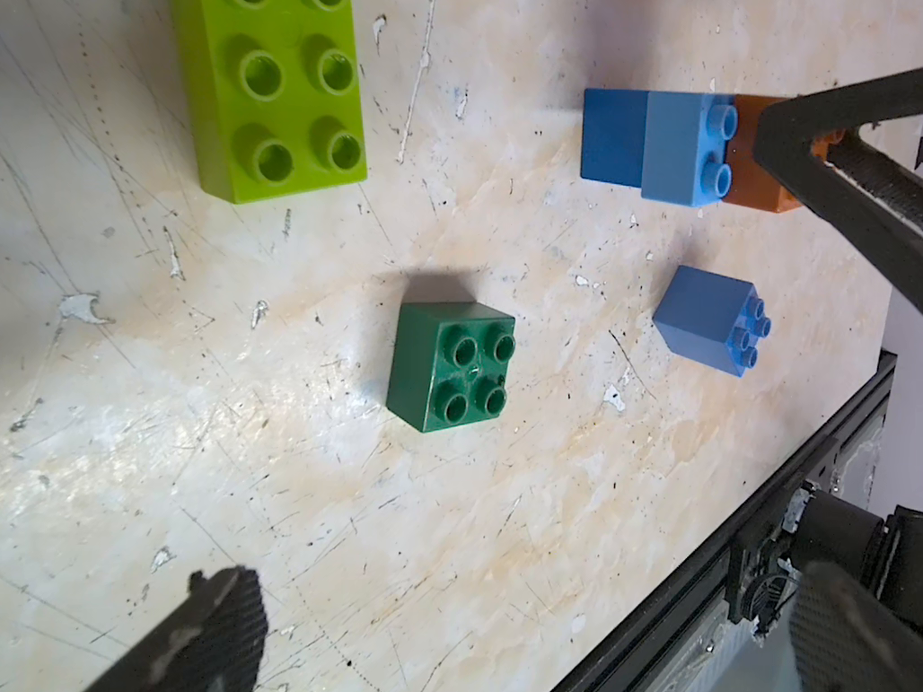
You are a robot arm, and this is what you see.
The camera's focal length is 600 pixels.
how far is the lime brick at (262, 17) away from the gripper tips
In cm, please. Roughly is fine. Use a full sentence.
The straight-line distance between the gripper tips and the lime brick at (262, 17) is 11 cm.
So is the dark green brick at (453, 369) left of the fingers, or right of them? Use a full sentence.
To line up with the dark green brick at (453, 369), the gripper must shift left.
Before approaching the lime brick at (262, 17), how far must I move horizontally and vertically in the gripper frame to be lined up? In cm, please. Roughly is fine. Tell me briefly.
Move 5 cm to the left and 8 cm up.
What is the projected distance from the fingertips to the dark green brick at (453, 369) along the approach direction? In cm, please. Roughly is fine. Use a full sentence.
Counting only the direction the gripper points, the dark green brick at (453, 369) is ahead of the jaw tips by 8 cm.
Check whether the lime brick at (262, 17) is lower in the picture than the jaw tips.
No.
